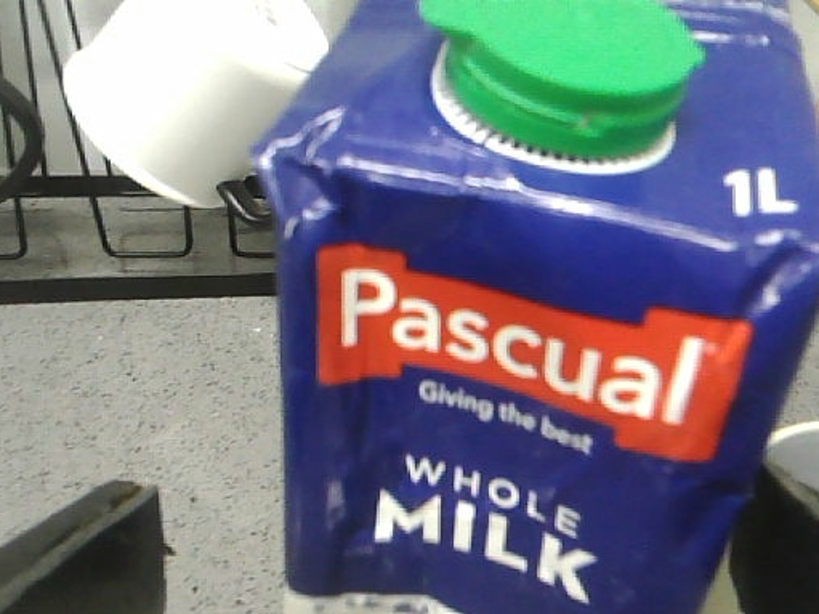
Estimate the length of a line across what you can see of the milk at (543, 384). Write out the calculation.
Actual size ≈ 5.2 cm
Edges: (282, 384), (789, 384)
Apparent size = 789 − 282 = 507 px
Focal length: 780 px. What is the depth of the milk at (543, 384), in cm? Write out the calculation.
Depth = focal length × actual size ÷ apparent size = 780 × 5.2 ÷ 507 = 8.0 cm
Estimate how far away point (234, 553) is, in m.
0.28
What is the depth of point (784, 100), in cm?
8.5
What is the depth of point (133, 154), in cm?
35.0
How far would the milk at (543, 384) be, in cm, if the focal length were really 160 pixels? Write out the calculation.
Depth = focal length × actual size ÷ apparent size = 160 × 5.2 ÷ 507 = 1.6 cm
